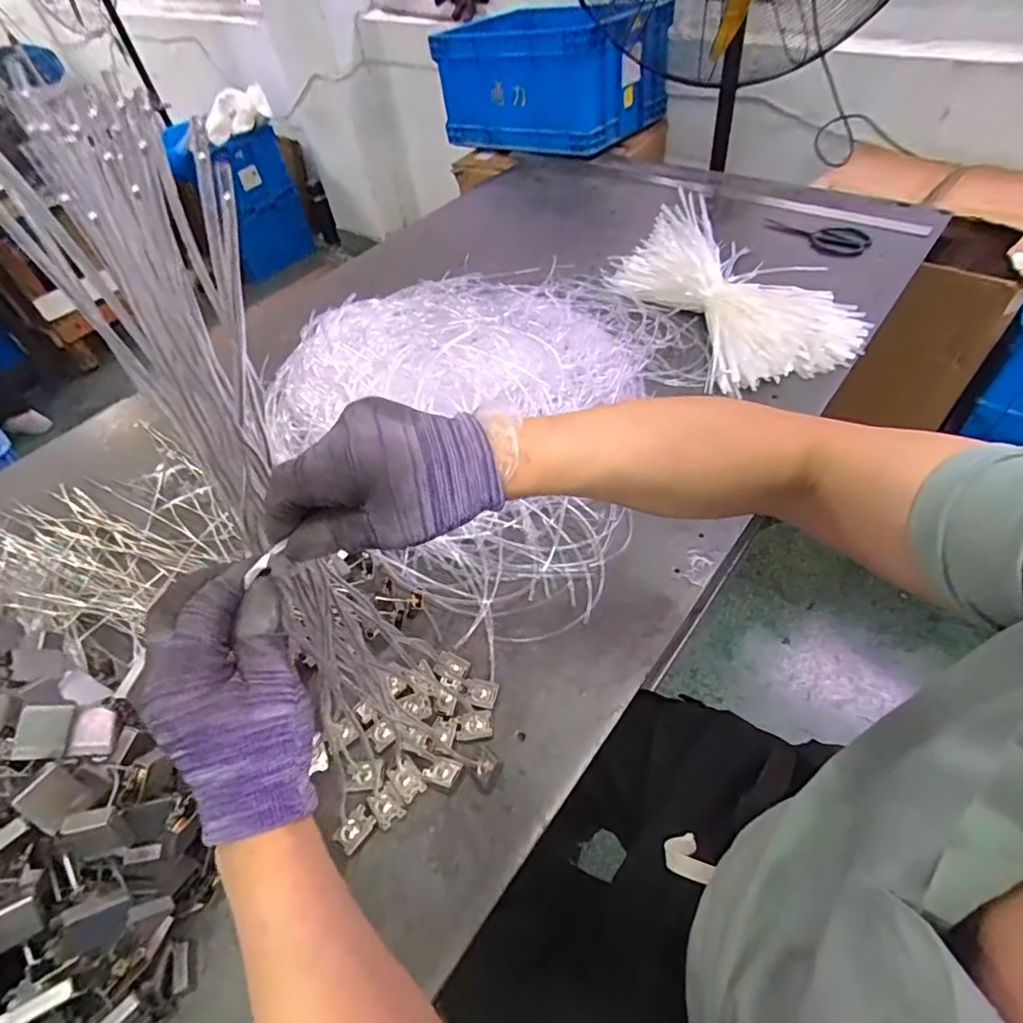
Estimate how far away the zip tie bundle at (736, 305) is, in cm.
92.6
